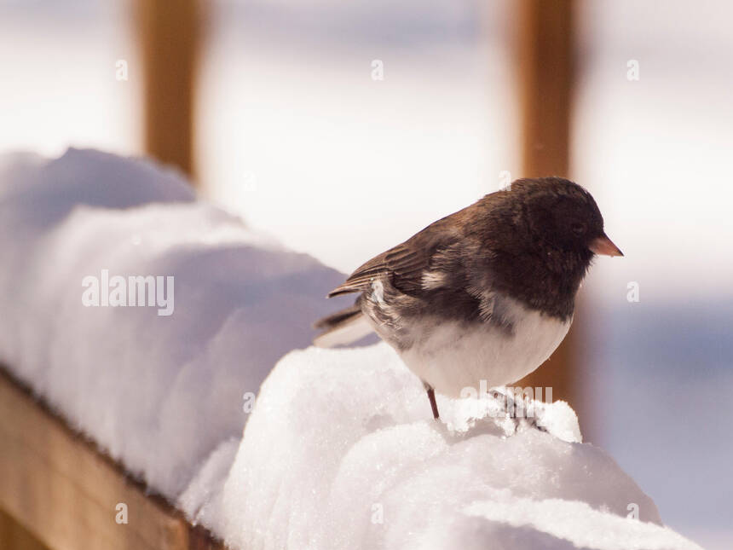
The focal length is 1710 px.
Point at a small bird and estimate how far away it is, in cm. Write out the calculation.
Position in the image: (477, 287)
Edges: (320, 344), (602, 221)
Span in the image = √((602 − 320)² + (344 − 221)²) = 308 px
True span ≈ 12.8 cm
Depth = focal length × true span / span in the image = 1710 × 12.8 / 308 = 71.1 cm
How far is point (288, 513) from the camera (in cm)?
56.0
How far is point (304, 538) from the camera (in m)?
0.55
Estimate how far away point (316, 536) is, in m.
0.55
